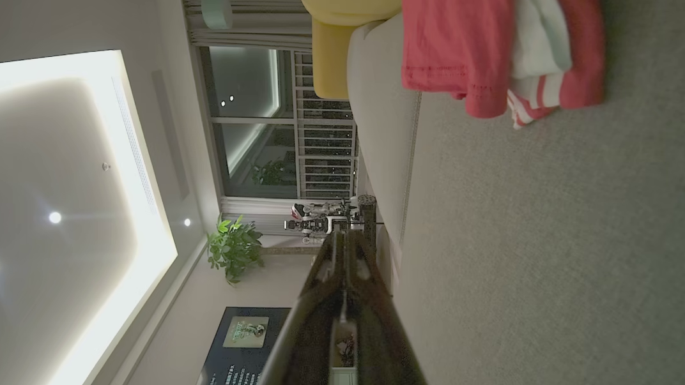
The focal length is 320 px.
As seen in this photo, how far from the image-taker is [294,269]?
149.10 inches

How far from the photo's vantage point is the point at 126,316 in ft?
8.647

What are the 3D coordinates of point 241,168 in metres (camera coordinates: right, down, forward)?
(-1.440, -0.343, 4.522)

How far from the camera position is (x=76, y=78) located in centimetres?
231.4

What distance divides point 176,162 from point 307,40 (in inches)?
82.43

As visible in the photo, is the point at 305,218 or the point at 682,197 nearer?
the point at 682,197

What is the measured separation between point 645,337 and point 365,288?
0.131 meters

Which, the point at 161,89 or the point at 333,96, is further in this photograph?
the point at 161,89

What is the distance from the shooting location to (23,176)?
74.16 inches

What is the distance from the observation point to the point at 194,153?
402.5 centimetres

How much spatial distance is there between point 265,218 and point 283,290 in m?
1.329

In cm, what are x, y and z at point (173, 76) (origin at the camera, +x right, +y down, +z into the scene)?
(-194.5, -132.8, 366.8)

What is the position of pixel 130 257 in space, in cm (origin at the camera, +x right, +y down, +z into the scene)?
(-198.5, 61.0, 287.3)

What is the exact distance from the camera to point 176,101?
3.774 meters

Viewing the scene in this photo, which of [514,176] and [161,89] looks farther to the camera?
[161,89]

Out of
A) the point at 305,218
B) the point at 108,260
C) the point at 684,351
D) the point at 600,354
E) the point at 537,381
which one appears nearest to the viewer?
the point at 684,351

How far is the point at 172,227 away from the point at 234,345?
1.637m

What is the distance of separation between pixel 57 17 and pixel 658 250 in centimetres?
317.1

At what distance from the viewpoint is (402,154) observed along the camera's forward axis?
2.227 ft

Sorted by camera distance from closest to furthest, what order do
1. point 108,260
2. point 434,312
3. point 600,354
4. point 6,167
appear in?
1. point 600,354
2. point 434,312
3. point 6,167
4. point 108,260

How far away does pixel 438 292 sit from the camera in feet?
1.036

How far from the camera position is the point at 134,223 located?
9.667ft

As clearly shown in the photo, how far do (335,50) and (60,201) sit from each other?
2.370 metres
